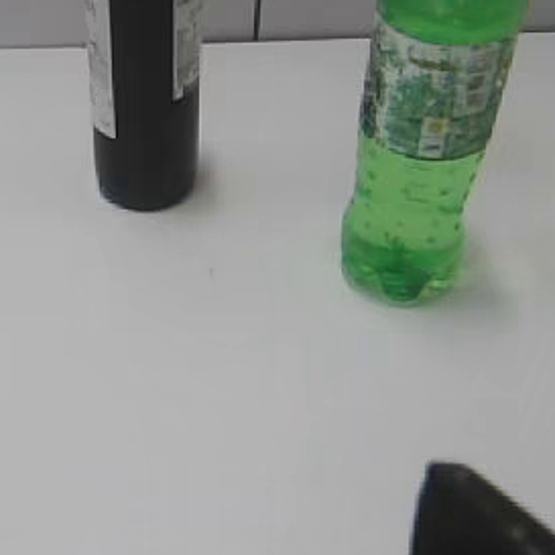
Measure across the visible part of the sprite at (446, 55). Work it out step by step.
Actual span ≈ 5.7 cm
Opposite edges: (371, 44), (510, 66)
Span in the image = √((510 - 371)² + (66 - 44)²) = 141 px
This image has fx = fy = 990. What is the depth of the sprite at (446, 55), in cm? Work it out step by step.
Distance from the camera = focal length · actual span / span in the image = 990 · 5.7 / 141 = 40.0 cm
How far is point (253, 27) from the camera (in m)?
0.684
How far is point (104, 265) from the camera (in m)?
0.509
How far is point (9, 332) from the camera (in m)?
0.471
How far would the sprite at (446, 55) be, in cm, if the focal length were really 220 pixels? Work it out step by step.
Distance from the camera = focal length · actual span / span in the image = 220 · 5.7 / 141 = 8.9 cm
